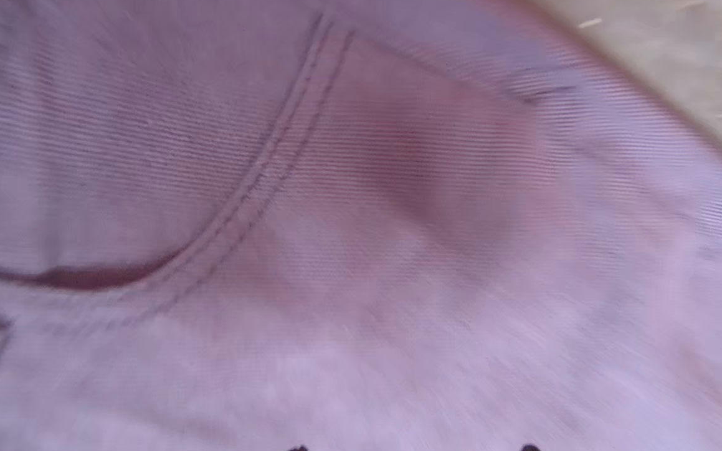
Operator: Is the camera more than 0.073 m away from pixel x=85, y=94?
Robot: Yes
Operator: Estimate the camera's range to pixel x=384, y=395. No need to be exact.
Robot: ~0.14 m
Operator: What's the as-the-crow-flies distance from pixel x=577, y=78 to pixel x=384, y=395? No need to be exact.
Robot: ~0.12 m
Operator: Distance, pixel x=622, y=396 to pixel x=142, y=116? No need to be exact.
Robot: ~0.19 m
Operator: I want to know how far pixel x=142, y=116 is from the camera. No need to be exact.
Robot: ~0.13 m
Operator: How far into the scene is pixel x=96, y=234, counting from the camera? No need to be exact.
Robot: ~0.13 m
